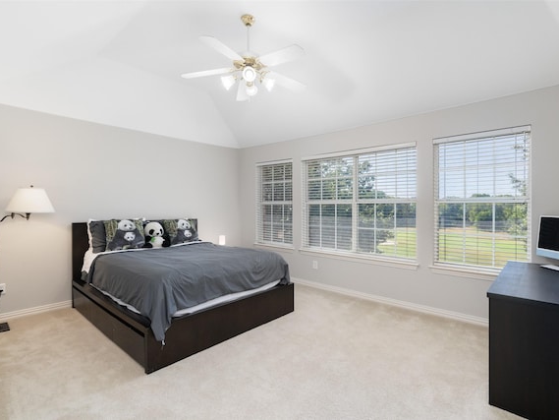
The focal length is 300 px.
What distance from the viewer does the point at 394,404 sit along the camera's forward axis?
1896 mm

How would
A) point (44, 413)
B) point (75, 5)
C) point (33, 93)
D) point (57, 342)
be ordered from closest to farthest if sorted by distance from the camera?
point (44, 413) → point (75, 5) → point (57, 342) → point (33, 93)

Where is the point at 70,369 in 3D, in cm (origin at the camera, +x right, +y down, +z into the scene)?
(-162, 124, 240)

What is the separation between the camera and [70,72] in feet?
12.0

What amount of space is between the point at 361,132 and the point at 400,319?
2.45 meters

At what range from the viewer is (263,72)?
2667 mm

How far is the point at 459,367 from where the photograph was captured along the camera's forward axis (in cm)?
229

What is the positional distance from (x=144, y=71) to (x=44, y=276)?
2891 millimetres

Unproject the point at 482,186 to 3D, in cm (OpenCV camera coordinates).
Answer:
(222, -26, 316)

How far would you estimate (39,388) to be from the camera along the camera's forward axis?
7.12ft

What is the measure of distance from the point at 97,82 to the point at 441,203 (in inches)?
177

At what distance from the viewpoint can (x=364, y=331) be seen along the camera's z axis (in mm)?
2975

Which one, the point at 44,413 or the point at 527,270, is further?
the point at 527,270

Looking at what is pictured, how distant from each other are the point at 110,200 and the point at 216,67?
2.33 metres

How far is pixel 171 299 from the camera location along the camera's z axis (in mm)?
2465

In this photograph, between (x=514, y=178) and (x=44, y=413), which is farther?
(x=514, y=178)

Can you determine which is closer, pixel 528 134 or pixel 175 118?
pixel 528 134

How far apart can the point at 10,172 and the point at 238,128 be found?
3110mm

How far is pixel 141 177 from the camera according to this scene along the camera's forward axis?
4593 millimetres

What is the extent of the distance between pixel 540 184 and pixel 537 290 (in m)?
1.46

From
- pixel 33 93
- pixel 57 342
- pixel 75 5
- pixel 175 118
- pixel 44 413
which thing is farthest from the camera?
pixel 175 118

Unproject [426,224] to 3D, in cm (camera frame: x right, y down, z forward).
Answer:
(178, 18, 352)

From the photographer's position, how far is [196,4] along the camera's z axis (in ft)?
8.87
